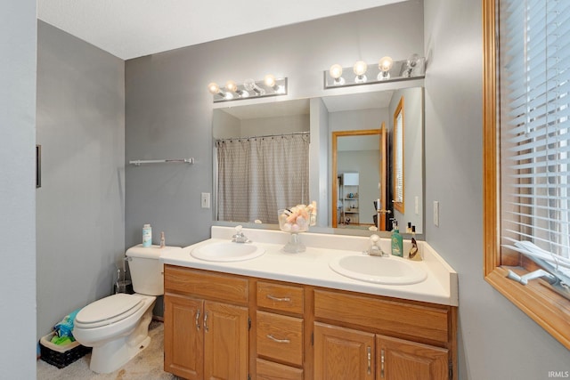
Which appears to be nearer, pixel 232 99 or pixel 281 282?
pixel 281 282

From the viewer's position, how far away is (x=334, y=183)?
172 cm

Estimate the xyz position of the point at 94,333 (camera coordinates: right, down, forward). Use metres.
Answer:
(-1.19, 0.90, 1.50)

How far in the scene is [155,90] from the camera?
2195mm

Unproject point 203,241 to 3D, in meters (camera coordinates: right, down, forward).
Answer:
(-0.65, 0.41, 1.91)

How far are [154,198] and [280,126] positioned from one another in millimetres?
1345

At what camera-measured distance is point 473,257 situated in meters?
0.84

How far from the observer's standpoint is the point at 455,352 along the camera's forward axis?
986 millimetres

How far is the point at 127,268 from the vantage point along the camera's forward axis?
230 cm

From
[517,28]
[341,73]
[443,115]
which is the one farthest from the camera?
[341,73]

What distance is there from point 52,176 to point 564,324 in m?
2.68

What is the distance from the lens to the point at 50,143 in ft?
5.89

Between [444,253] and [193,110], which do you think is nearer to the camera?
[444,253]

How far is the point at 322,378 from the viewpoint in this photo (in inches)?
45.7

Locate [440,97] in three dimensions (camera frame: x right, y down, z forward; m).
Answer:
(0.77, -0.46, 1.19)

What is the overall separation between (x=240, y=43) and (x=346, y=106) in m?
1.03

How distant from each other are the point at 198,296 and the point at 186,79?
5.83 ft

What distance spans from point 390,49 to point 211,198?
1717 millimetres

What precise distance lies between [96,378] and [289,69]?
2.53 metres

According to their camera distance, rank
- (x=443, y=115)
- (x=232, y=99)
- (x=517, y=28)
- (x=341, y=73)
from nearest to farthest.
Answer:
(x=517, y=28), (x=443, y=115), (x=341, y=73), (x=232, y=99)

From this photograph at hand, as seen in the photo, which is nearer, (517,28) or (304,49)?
(517,28)

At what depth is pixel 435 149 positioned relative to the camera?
1.25 metres

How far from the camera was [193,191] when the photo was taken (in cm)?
208
